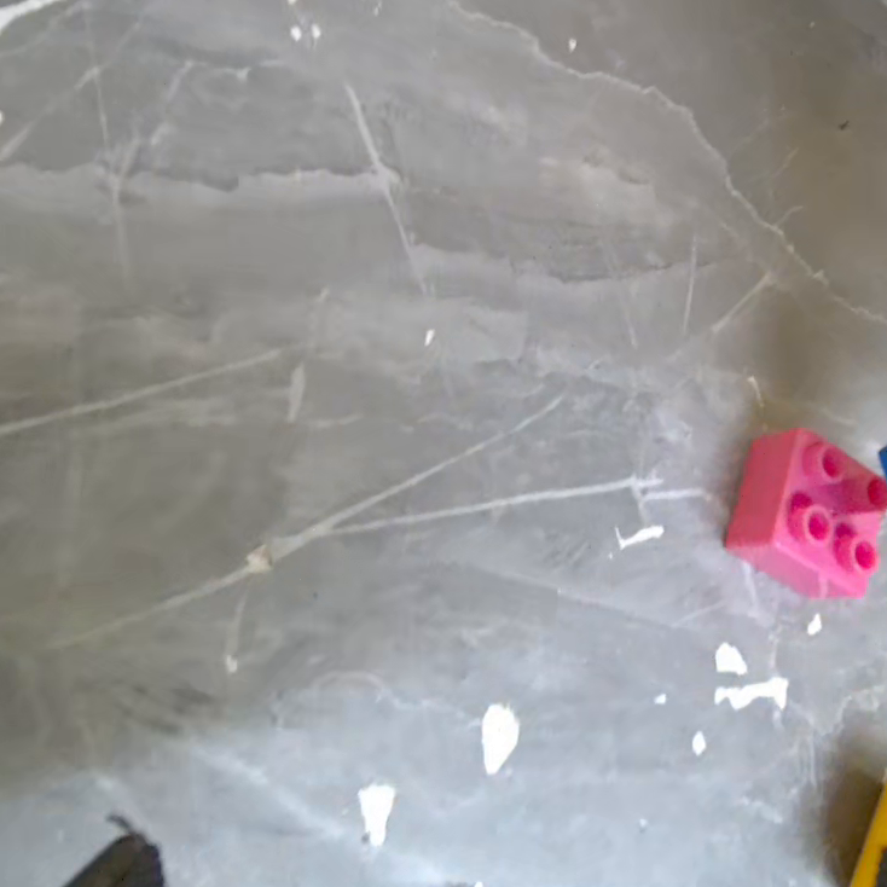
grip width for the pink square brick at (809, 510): 3.6 centimetres
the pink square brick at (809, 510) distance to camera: 19.9 centimetres
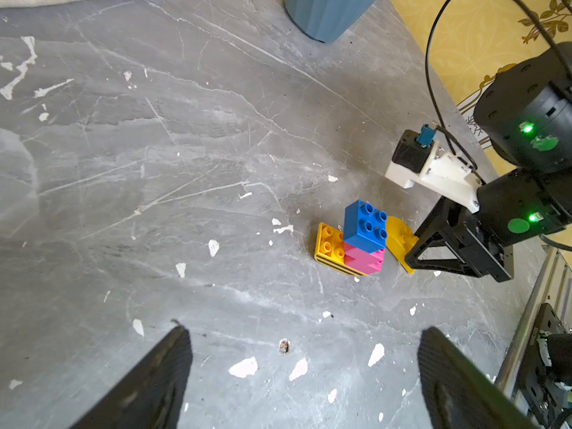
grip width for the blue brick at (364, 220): 3.5 centimetres
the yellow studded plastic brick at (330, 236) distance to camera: 28.5 centimetres
